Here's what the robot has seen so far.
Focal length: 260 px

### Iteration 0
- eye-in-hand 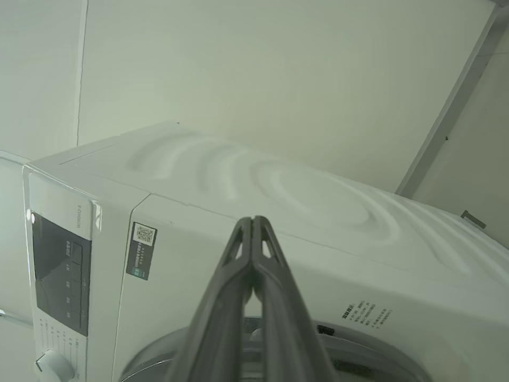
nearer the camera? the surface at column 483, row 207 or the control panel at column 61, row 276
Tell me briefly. Looks like the control panel at column 61, row 276.

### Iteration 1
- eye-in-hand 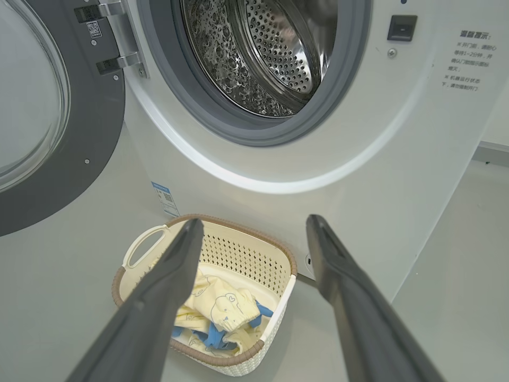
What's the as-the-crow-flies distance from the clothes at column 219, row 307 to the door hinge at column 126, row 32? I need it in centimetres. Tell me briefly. About 44 cm, straight-line.
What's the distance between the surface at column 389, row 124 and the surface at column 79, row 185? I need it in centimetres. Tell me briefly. 48 cm
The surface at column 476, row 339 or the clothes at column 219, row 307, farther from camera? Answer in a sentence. The surface at column 476, row 339 is farther.

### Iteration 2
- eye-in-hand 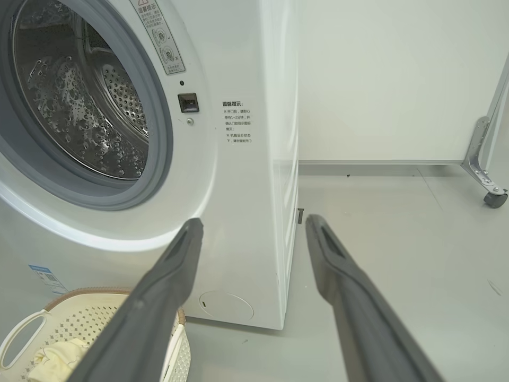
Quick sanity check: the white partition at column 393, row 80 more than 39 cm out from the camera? yes
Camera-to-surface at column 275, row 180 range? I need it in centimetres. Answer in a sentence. The camera is 32 cm from the surface at column 275, row 180.

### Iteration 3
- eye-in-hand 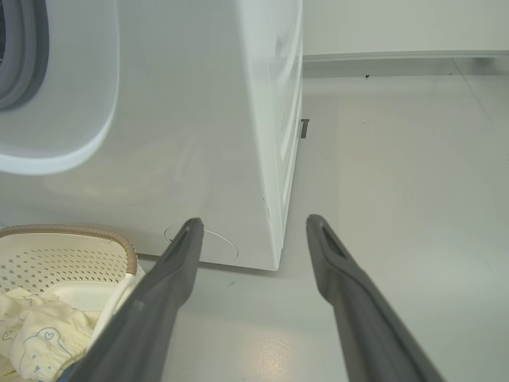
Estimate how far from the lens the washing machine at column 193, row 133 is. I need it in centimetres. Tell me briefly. Estimated at 21 cm.
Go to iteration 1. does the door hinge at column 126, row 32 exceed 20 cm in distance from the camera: yes
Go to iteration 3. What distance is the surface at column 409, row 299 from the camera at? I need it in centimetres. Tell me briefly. 37 cm from the camera.
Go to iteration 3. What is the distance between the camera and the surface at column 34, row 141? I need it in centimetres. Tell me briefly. Roughly 29 cm.
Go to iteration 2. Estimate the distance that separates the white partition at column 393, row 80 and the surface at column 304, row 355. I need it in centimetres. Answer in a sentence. It comes to 78 cm.
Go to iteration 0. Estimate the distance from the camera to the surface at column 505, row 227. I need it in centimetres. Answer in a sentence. It's about 59 cm away.
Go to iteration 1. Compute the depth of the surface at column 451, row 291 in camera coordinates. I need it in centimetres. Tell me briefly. Approximately 51 cm.
